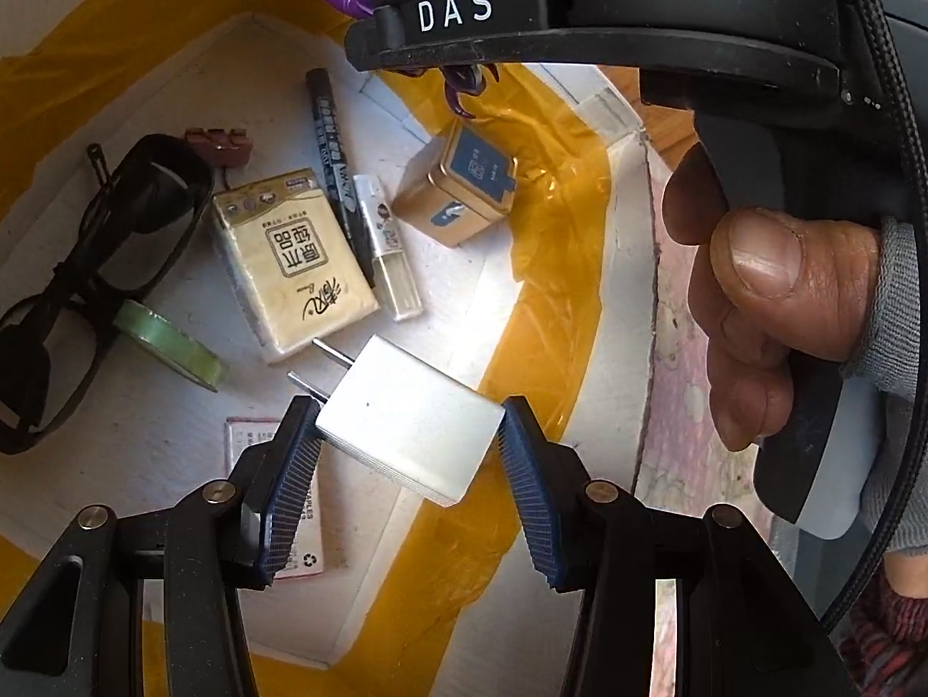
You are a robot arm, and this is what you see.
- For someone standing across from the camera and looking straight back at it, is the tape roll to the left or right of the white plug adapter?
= right
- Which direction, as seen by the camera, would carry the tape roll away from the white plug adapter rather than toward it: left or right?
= left
